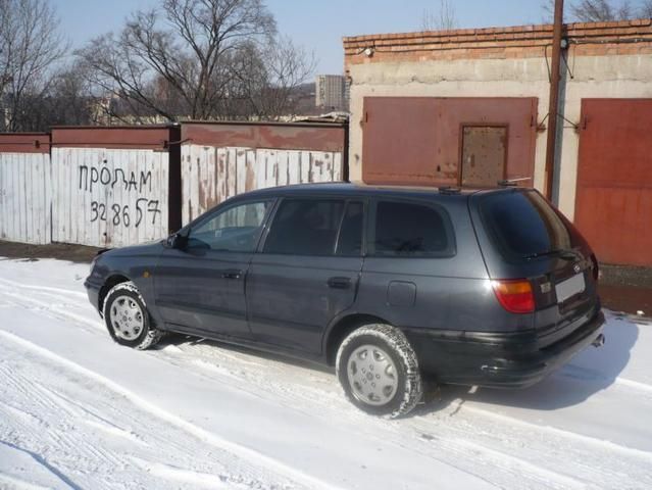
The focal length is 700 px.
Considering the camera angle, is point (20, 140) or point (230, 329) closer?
point (230, 329)

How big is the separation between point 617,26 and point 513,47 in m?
1.42

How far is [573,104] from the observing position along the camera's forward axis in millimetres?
10094

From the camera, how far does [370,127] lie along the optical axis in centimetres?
1131

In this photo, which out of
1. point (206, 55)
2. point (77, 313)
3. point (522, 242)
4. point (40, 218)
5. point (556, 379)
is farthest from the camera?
point (206, 55)

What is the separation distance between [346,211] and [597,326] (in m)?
2.10

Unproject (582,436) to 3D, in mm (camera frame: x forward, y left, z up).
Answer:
(4594, -1679, -1254)

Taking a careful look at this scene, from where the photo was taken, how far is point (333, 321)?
514 centimetres

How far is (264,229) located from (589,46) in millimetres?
6502

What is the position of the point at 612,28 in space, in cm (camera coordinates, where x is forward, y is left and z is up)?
(970, -397, 300)

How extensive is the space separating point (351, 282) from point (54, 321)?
163 inches

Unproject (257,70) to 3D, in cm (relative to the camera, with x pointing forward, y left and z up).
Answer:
(3225, 315, 801)

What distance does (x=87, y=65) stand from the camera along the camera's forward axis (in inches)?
1308

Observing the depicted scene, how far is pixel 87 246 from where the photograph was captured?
14.2 metres

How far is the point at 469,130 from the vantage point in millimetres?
10695

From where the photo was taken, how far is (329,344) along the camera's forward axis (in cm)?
525

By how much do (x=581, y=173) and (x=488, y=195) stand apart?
5.85 m

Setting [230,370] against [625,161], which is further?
[625,161]

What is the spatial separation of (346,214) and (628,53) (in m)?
6.45

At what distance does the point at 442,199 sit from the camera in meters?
4.86

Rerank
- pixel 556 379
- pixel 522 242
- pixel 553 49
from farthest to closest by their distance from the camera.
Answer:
pixel 553 49 → pixel 556 379 → pixel 522 242

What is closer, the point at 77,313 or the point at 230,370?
the point at 230,370

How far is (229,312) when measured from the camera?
229 inches
